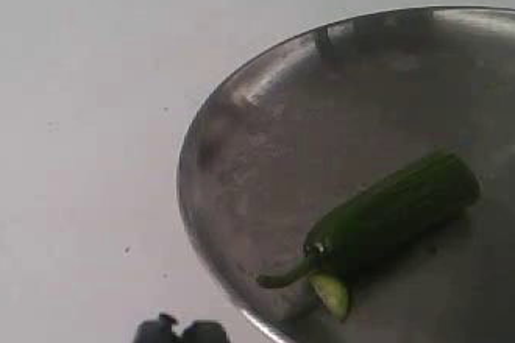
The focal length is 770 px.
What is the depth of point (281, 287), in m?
0.30
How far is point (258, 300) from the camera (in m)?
0.30
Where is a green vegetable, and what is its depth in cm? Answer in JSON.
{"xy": [423, 195], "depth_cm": 31.0}
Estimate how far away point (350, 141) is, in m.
0.37
